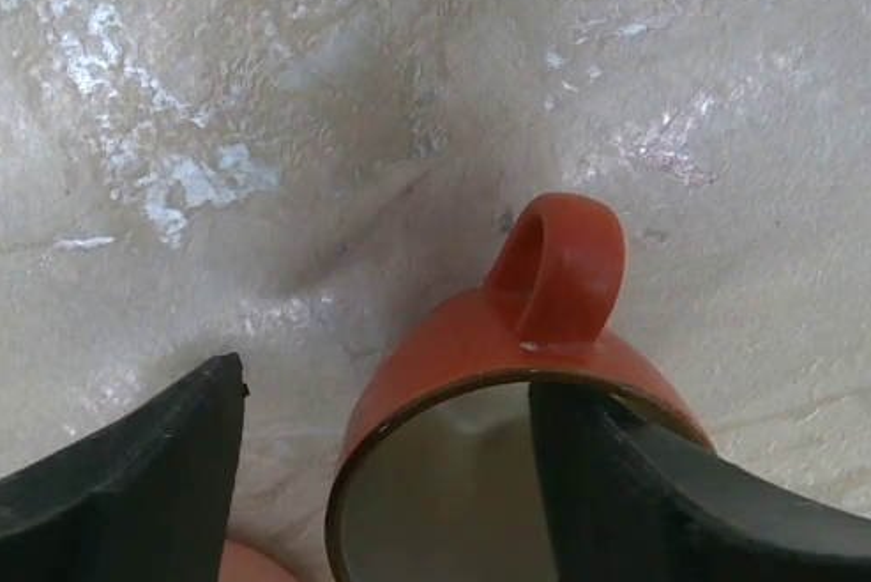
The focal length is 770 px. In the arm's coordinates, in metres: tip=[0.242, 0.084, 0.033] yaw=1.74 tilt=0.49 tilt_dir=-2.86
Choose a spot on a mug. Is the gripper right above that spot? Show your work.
Mug: pixel (437, 536)
Going straight down, the gripper lands at: (382, 417)
Offset right in the image: about 0.011 m
Offset up in the image: about -0.019 m
Image right, in the arm's axes = (cos(yaw), sin(yaw)) = (cos(1.74), sin(1.74)) = (-0.168, 0.986)
Image up, in the arm's axes = (-sin(yaw), cos(yaw)) = (-0.986, -0.168)
Move = offset right * image right + offset up * image up = 0.011 * (-0.168, 0.986) + (-0.019) * (-0.986, -0.168) = (0.017, 0.014) m
New position = tip + move = (0.242, 0.084) + (0.017, 0.014) = (0.259, 0.098) m
Distance to move = sqrt(0.017^2 + 0.014^2) = 0.022 m
Lined up (within 0.02 m)? 0.022 >= 0.02, so no
